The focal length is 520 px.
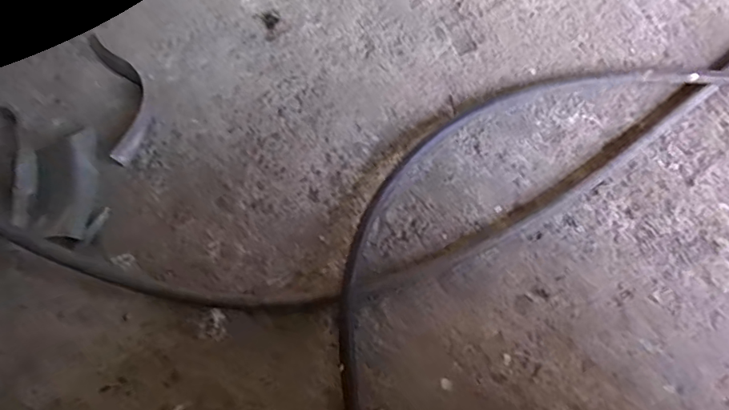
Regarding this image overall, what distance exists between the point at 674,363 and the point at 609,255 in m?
0.125

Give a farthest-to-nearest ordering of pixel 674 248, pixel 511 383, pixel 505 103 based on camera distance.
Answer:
pixel 505 103 > pixel 674 248 > pixel 511 383

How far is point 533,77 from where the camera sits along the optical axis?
687 millimetres

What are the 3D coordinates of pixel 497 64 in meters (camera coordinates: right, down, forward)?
(0.179, -0.190, 0.695)

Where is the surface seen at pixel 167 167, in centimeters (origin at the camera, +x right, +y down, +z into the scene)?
(-24.4, -4.6, 64.0)

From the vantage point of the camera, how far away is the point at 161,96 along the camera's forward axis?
26.87 inches

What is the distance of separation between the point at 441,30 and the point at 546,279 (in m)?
0.372

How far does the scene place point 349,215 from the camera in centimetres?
60.7

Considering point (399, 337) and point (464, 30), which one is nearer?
point (399, 337)

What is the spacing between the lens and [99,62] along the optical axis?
702 millimetres

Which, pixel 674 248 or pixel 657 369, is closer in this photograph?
pixel 657 369

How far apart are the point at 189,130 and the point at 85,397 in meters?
0.328

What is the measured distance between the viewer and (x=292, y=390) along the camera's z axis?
530 mm

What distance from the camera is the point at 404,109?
0.665m

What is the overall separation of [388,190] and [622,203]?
274 mm

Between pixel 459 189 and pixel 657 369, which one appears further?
pixel 459 189

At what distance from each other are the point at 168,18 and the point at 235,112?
0.627 feet

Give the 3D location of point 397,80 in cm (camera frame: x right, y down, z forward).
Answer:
(4.4, -16.6, 68.5)

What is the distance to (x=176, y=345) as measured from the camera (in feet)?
1.797

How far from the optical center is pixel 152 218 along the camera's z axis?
60.4cm

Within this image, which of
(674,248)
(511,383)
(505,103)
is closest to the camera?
(511,383)

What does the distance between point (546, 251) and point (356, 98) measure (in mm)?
304

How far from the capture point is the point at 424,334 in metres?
0.546
